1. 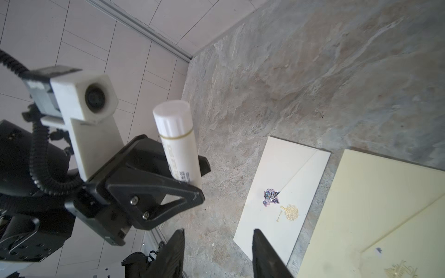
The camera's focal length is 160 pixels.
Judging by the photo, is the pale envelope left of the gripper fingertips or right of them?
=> Right
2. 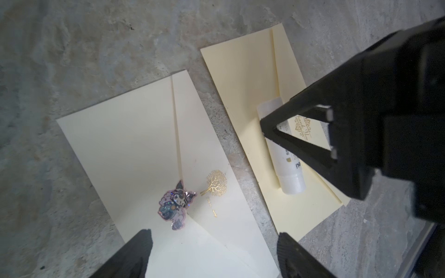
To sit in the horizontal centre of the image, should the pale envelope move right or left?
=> Right
